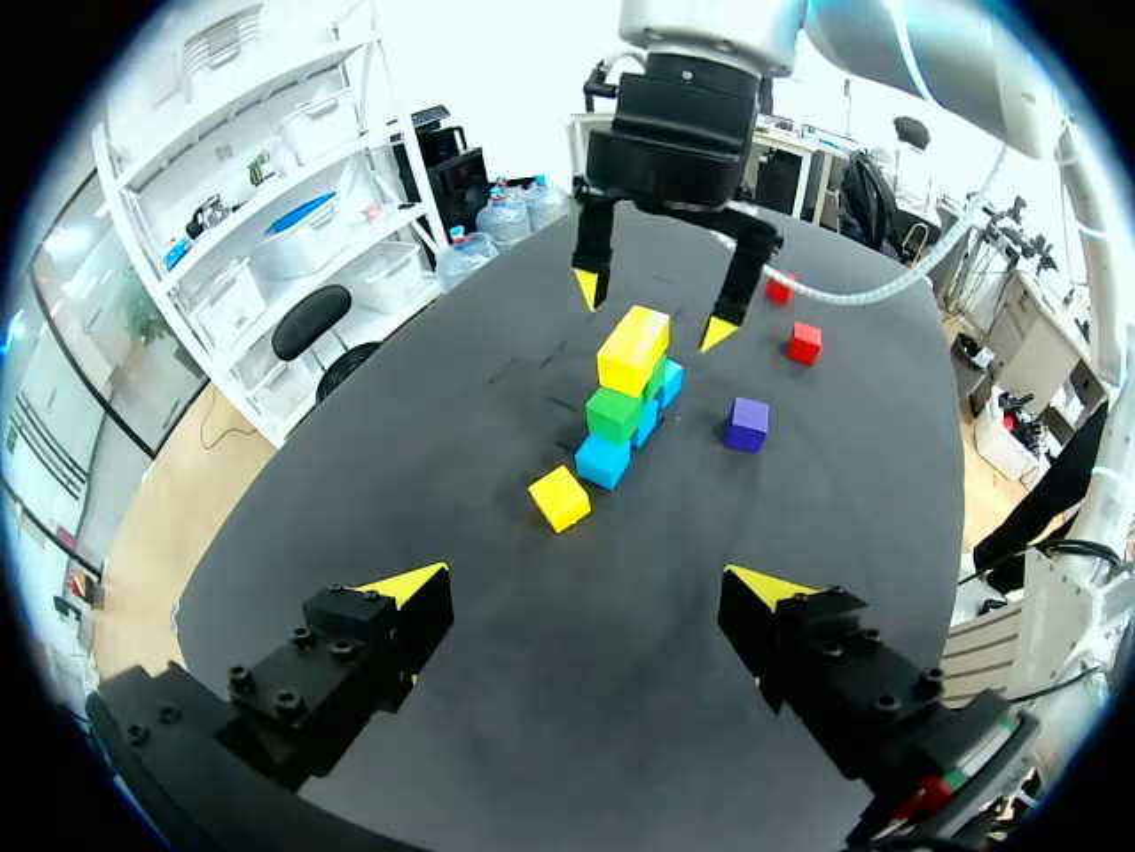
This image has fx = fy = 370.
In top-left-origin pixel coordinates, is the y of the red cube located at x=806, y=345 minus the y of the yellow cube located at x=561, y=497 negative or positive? Negative
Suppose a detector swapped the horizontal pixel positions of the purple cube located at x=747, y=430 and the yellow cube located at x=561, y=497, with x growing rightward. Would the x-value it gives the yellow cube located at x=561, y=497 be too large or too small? Too large
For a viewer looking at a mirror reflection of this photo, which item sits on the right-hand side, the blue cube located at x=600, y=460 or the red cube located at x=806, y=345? The blue cube
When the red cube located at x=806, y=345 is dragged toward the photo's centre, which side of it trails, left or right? Right
